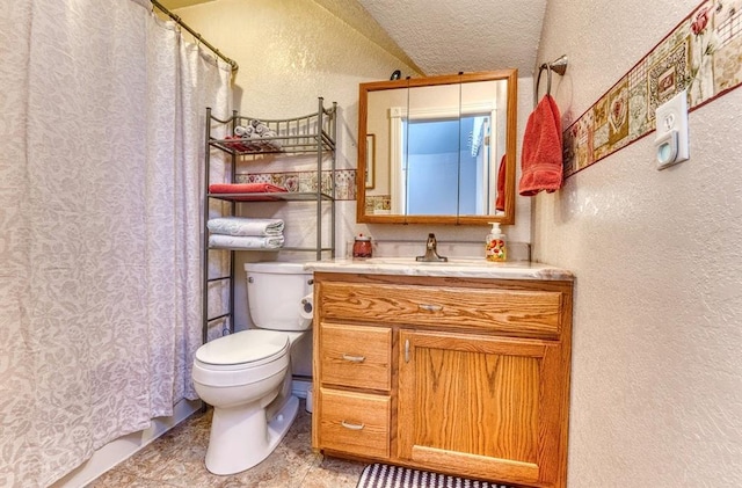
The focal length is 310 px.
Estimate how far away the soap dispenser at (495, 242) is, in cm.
145.1
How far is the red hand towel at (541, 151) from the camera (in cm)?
109.2
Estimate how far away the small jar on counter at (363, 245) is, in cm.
163.9
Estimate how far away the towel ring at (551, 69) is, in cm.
110.1
